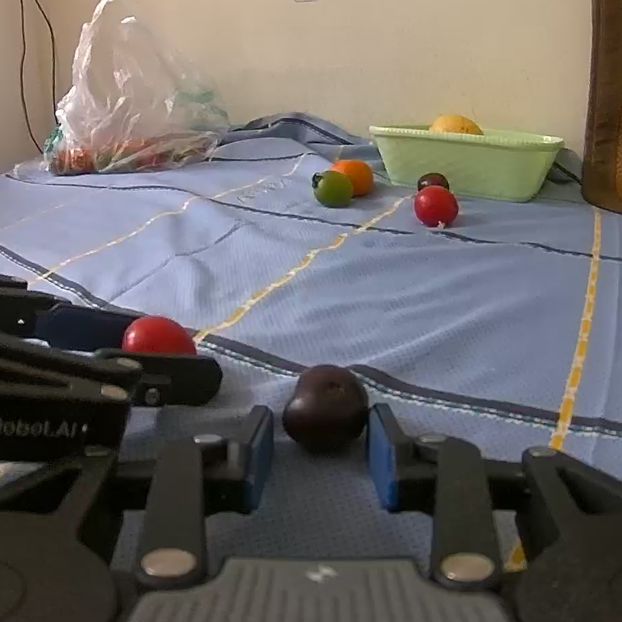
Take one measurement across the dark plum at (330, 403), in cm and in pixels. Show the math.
Actual size ≈ 2.6 cm
Endpoints: (308, 451), (347, 370)
Apparent size = √((347 - 308)² + (451 - 370)²) = 90 px
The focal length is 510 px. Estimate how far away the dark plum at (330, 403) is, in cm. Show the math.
Distance from the camera = focal length × actual size / apparent size = 510 × 2.6 / 90 = 14.7 cm
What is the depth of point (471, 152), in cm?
39.0
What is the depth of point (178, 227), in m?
0.354
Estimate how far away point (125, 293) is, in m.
0.266
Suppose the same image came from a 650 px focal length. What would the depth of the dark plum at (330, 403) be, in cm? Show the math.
Distance from the camera = focal length × actual size / apparent size = 650 × 2.6 / 90 = 18.8 cm
